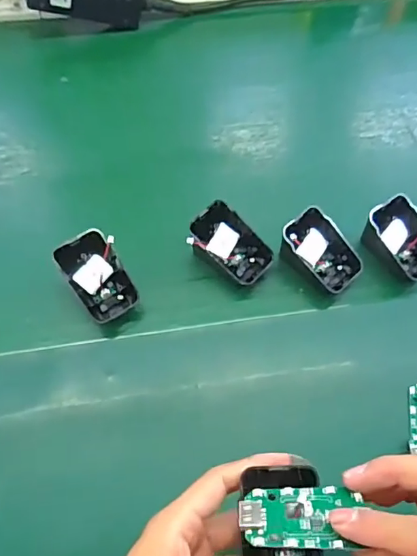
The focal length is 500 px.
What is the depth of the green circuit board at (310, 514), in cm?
24.8
